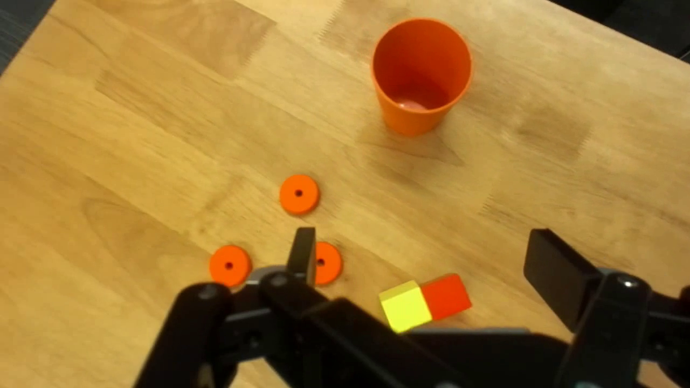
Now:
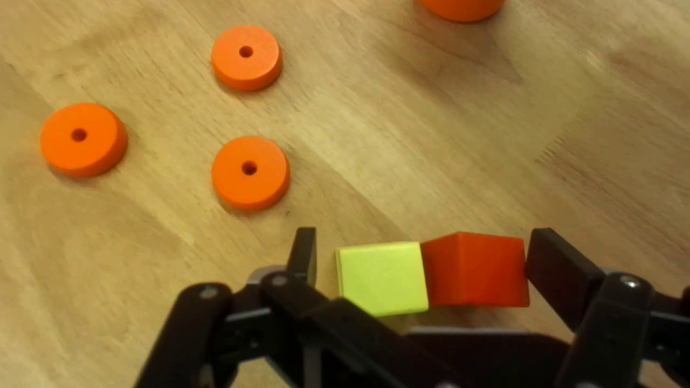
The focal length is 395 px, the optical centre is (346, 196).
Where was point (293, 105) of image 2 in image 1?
[332, 215]
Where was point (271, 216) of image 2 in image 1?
[338, 283]
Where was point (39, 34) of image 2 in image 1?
[181, 208]
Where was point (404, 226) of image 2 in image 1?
[410, 271]
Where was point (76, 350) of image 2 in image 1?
[263, 372]
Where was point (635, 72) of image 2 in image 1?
[534, 137]
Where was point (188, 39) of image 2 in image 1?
[262, 189]
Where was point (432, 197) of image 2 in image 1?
[422, 251]
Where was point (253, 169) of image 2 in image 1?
[322, 262]
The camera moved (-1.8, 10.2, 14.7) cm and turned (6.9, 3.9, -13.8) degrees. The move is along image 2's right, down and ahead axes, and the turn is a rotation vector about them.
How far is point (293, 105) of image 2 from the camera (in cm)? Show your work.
Match in image 1: (332, 215)
Lens distortion: small
With the camera's turn undone = (332, 215) rotated by (-6.9, -3.9, 13.8) degrees = (295, 256)
Parallax in y = 256 - 105 = 151 px
Pixels from centre = 256 - 196 = 60 px
Depth = (focal length * move down - pixels from centre * move ahead) / parallax = (395 * 10.2 - 60 * 14.7) / 151 = (4029 - 882) / 151 = 3147 / 151 = 20.8 cm
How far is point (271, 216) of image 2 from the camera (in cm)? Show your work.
Match in image 1: (338, 283)
Lens distortion: small
With the camera's turn undone = (338, 283) rotated by (-6.9, -3.9, 13.8) degrees = (283, 327)
Parallax in y = 327 - 216 = 111 px
Pixels from centre = 327 - 196 = 131 px
Depth = (focal length * move down - pixels from centre * move ahead) / parallax = (395 * 10.2 - 131 * 14.7) / 111 = (4029 - 1925.7) / 111 = 2103.3 / 111 = 18.9 cm
